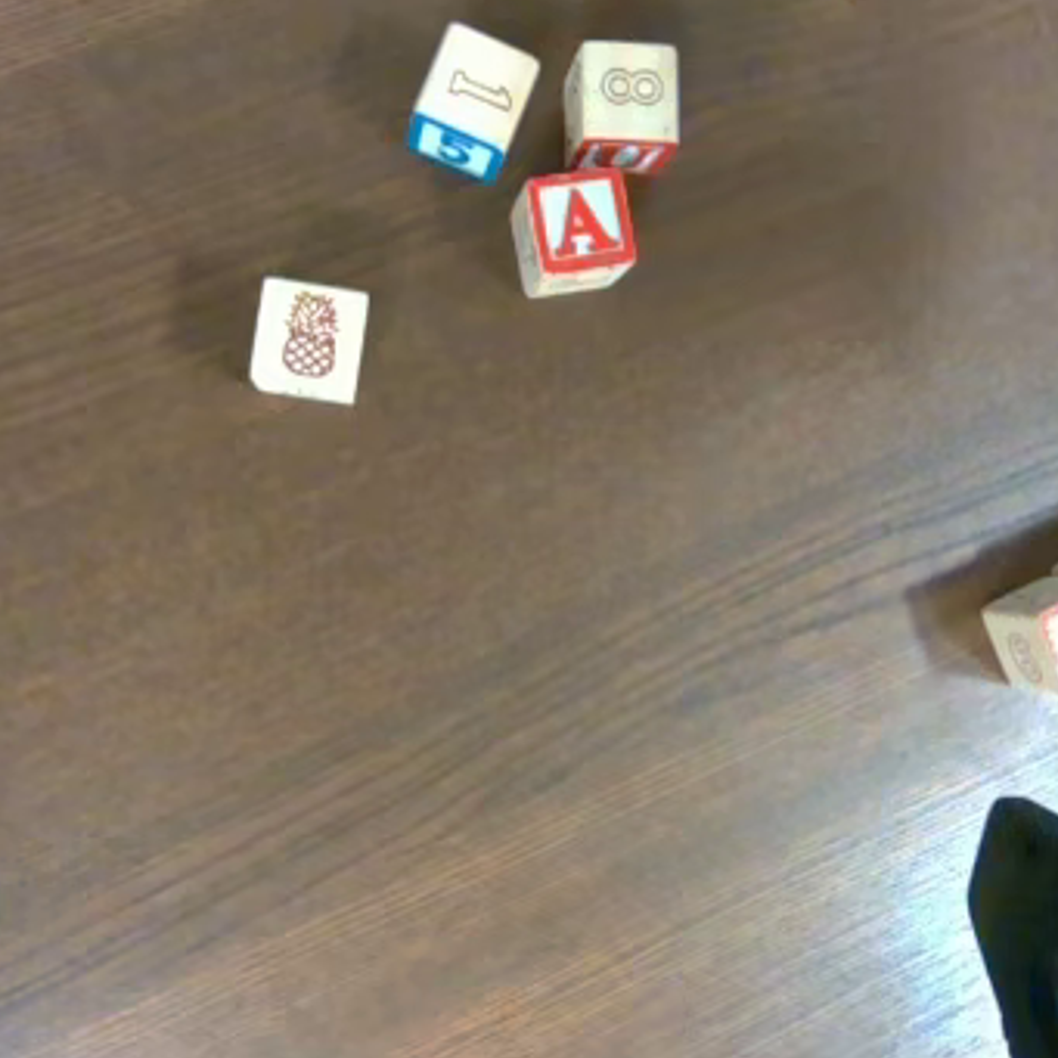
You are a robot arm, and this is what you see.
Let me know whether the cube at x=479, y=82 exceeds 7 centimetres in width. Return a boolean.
false
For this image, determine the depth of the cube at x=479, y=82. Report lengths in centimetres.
30.0 centimetres.
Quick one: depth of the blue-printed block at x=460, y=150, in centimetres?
It's 31.2 centimetres away.
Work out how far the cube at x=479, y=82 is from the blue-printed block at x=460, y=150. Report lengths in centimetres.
I get 2.1 centimetres.
